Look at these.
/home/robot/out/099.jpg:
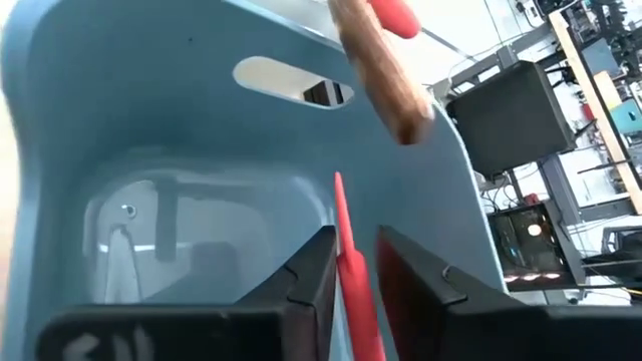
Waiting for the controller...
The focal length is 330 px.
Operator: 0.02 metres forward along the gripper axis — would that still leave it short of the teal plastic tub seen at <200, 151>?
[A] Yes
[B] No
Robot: A
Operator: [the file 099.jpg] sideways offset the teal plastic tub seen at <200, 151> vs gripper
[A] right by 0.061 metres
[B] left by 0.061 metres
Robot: B
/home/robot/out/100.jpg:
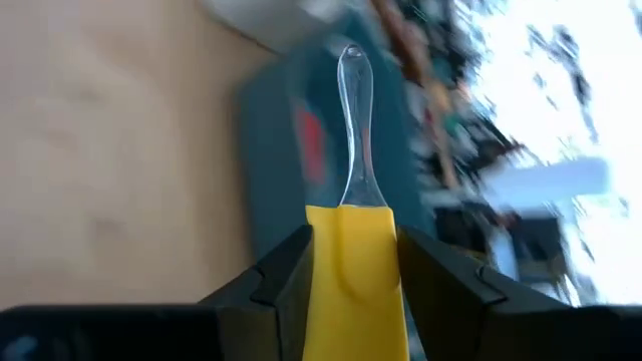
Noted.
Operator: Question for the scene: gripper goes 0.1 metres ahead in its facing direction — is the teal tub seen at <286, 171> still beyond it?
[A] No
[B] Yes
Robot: A
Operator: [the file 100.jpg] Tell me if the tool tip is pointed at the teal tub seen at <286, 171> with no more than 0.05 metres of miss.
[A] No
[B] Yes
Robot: B
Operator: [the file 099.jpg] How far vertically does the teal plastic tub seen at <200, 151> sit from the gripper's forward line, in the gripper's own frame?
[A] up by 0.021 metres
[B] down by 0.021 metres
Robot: A
